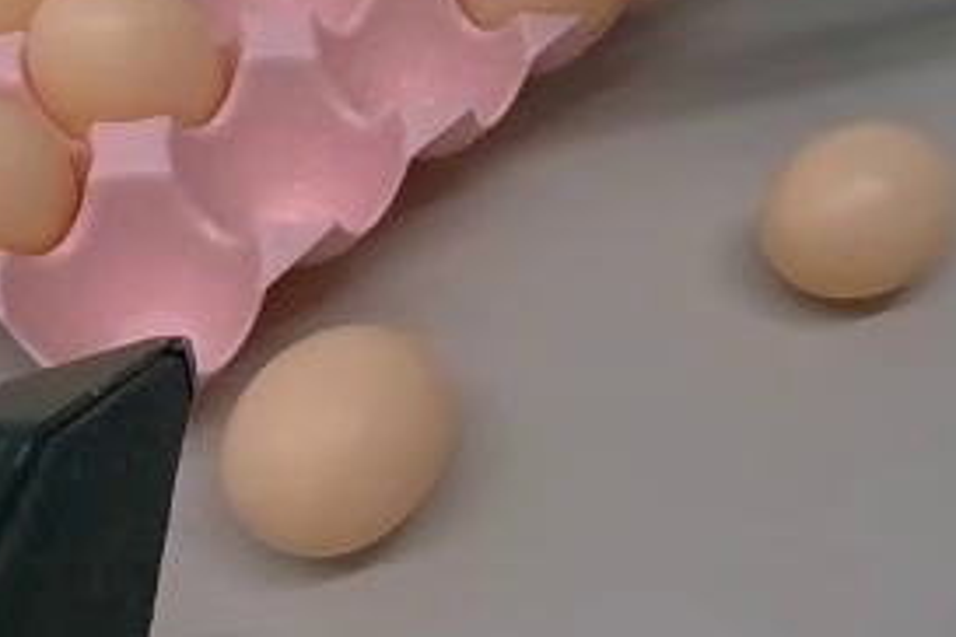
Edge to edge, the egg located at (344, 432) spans 1.8in.
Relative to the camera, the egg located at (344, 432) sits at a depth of 9.3in.
